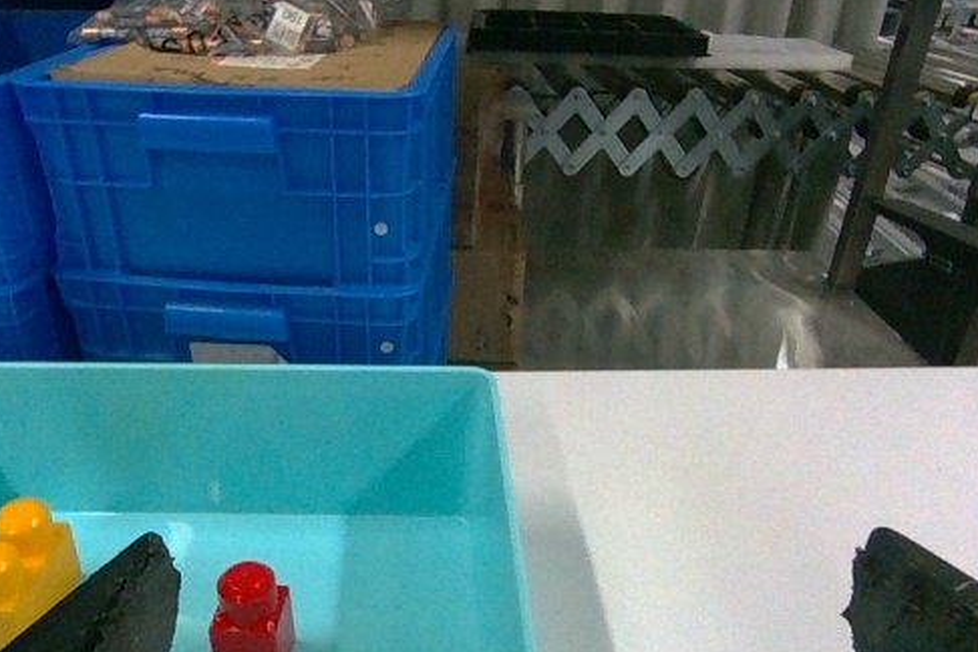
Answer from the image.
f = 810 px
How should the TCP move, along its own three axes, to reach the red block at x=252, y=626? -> left by 9.0 cm, down by 21.3 cm and forward by 17.0 cm
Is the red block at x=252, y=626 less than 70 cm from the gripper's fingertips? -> yep
